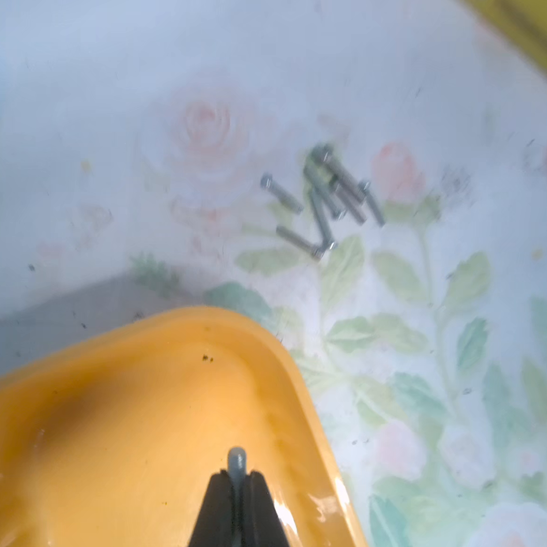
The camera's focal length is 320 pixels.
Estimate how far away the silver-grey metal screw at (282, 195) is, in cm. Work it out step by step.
True size ≈ 3.7 cm
Opposite edges: (262, 176), (300, 213)
Apparent size = √((300 - 262)² + (213 - 176)²) = 53 px
Depth = focal length · true size / apparent size = 320 · 3.7 / 53 = 22.3 cm
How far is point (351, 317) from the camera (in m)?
0.22
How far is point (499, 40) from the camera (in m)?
0.28
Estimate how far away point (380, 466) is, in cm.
20.4
